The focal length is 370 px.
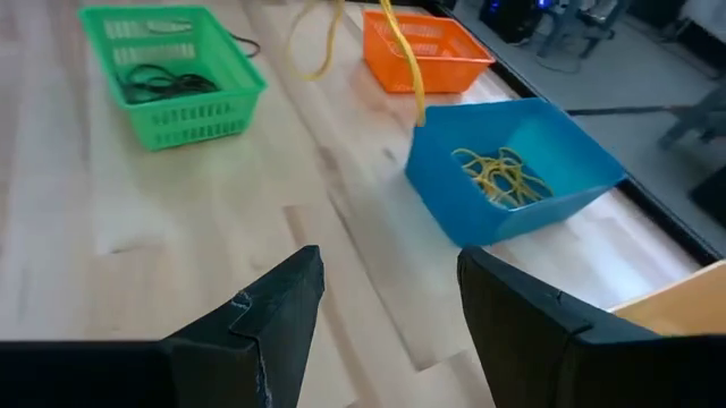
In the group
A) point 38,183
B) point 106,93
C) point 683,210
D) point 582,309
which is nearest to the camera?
point 582,309

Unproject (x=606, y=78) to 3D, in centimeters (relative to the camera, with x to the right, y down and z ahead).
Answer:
(209.6, -104.3, 313.7)

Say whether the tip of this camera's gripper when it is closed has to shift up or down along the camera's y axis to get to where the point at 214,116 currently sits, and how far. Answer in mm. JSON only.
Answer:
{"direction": "up", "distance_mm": 89}

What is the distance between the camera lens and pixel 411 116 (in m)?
0.444

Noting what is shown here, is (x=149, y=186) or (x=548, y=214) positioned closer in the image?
(x=149, y=186)

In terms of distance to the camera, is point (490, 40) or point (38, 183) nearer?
point (38, 183)

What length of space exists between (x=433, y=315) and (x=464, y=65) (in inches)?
12.68

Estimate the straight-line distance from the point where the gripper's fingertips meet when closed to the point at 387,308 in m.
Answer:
0.170

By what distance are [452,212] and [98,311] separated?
0.260 m

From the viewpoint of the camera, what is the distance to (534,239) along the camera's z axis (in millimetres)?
356

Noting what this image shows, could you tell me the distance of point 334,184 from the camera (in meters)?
0.338

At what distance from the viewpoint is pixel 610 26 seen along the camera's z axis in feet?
10.425

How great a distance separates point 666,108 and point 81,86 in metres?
3.971

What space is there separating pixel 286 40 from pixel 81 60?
232 mm

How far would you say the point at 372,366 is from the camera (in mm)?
239

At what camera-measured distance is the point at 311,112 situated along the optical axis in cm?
39.9

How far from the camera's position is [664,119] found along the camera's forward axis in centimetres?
288.4

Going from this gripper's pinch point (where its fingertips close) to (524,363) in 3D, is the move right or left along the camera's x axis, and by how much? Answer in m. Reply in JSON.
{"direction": "right", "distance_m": 0.022}

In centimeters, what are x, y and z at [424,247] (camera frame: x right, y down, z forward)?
(5.4, 4.0, 31.6)

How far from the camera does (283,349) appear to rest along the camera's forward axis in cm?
6.9

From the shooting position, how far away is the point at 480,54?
1.612 ft

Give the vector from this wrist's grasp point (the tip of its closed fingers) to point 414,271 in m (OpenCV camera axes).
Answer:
(0.032, 0.038, 0.188)

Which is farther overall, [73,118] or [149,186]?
[73,118]

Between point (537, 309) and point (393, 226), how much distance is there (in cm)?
25.4

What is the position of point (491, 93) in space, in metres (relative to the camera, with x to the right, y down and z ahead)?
(0.189, -0.156, 0.536)

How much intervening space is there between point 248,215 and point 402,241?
12.7 centimetres

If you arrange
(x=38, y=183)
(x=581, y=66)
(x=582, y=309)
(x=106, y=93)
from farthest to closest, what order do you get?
(x=581, y=66)
(x=106, y=93)
(x=38, y=183)
(x=582, y=309)
